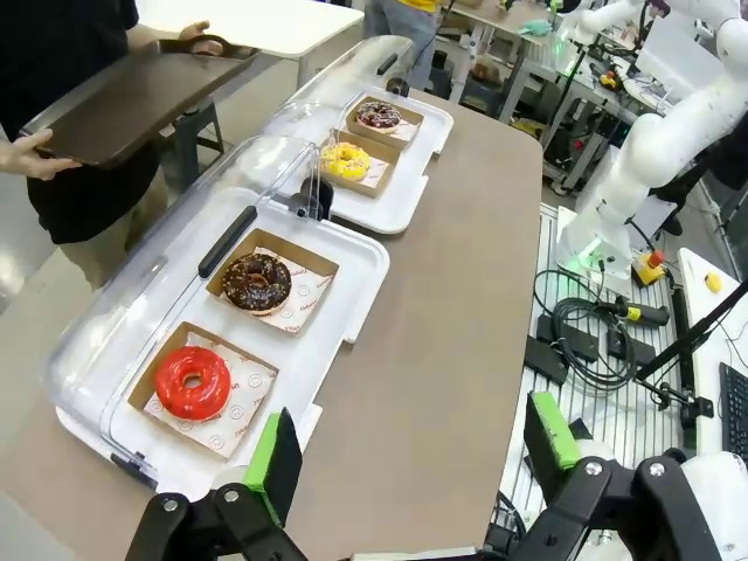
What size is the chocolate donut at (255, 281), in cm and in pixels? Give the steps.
Actual size ≈ 9.1 cm
Edge pixels: (228, 268), (287, 297)
Size in the image = √((287 - 228)² + (297 - 268)²) = 66 px
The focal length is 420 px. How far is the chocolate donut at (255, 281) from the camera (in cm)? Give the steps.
Distance = focal length · actual size / size in the image = 420 · 9.1 / 66 = 57.9 cm
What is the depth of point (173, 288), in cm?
36.2
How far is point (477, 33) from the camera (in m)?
1.878
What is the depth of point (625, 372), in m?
0.789
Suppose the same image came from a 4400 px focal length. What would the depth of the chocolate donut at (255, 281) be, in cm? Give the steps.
Distance = focal length · actual size / size in the image = 4400 · 9.1 / 66 = 606.7 cm
